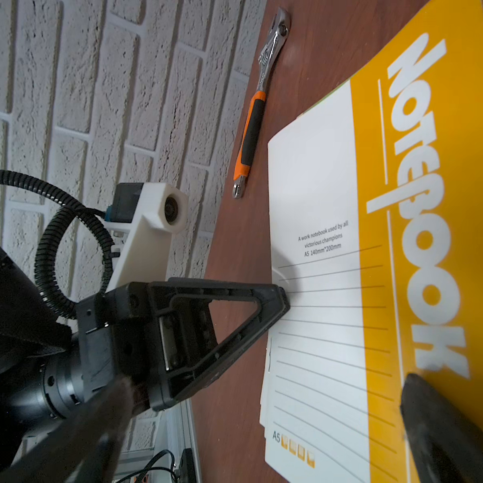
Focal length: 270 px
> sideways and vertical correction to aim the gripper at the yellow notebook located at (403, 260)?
5.8 cm right, 2.6 cm up
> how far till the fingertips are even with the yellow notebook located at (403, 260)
Roughly 4.0 cm
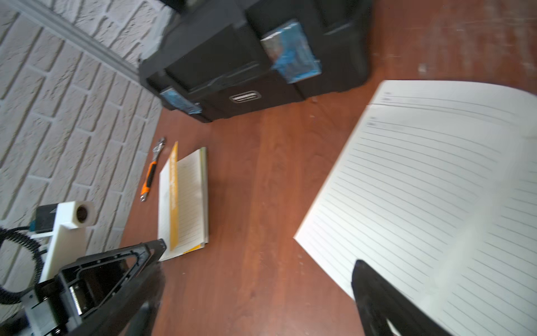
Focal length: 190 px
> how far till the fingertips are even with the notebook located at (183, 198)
Roughly 27.7 cm
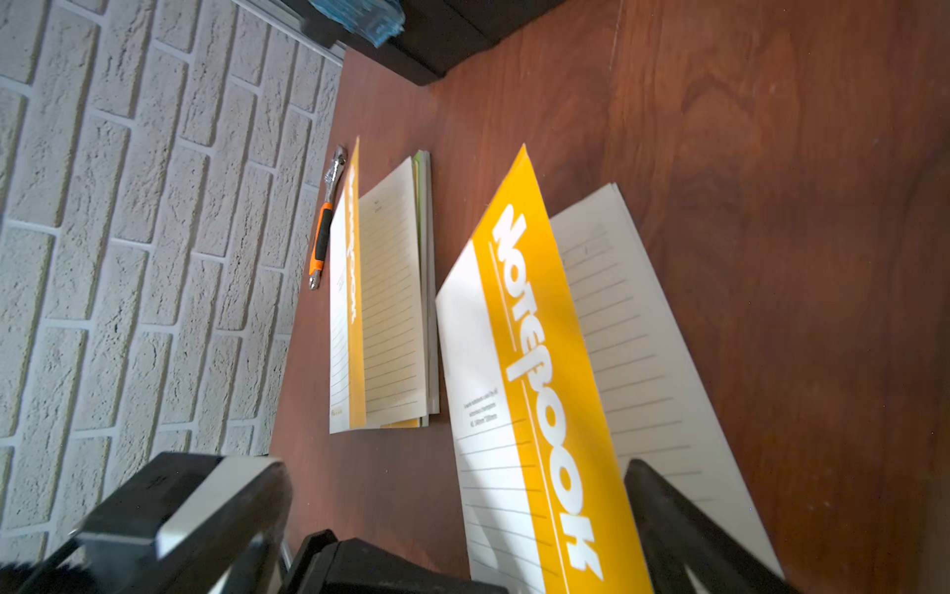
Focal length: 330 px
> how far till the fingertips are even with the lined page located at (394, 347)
Roughly 15.3 cm
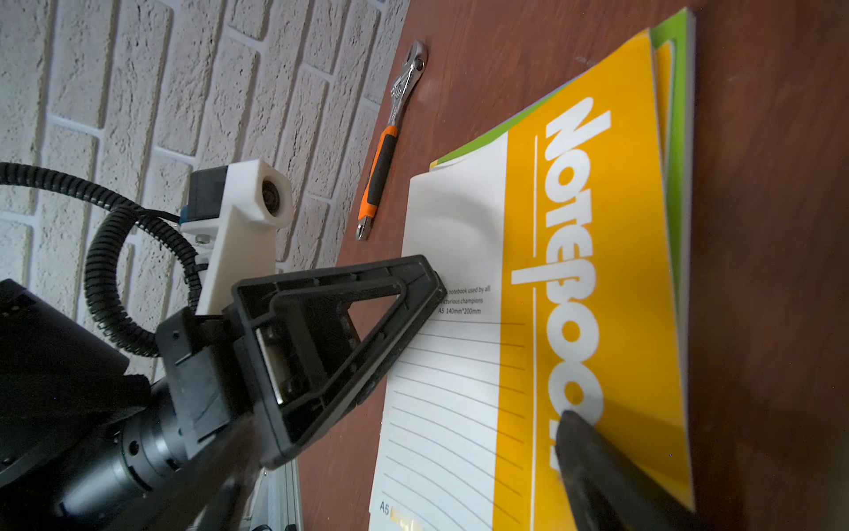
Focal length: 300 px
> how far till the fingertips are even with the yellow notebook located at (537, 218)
Roughly 6.5 cm
